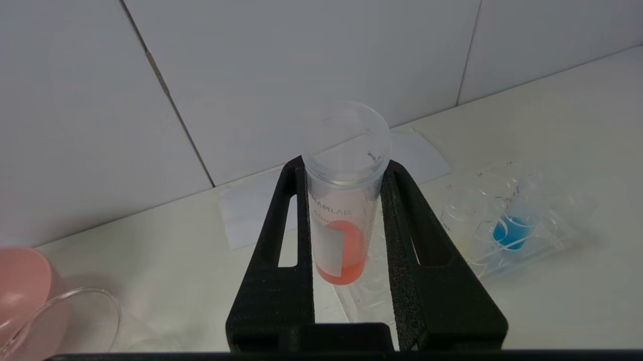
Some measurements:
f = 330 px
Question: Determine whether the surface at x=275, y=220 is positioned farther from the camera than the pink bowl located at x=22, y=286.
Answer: nope

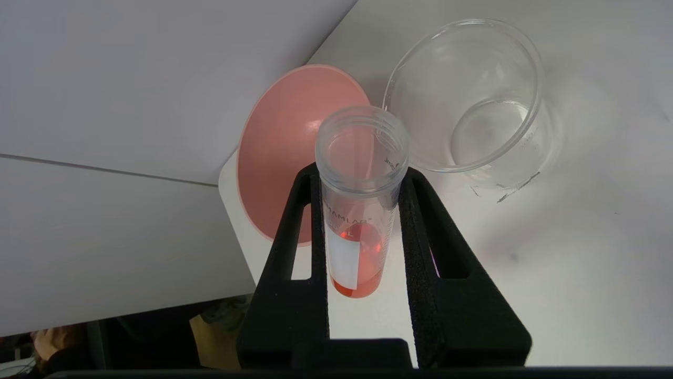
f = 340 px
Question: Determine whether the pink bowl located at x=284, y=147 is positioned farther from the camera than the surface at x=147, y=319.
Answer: nope

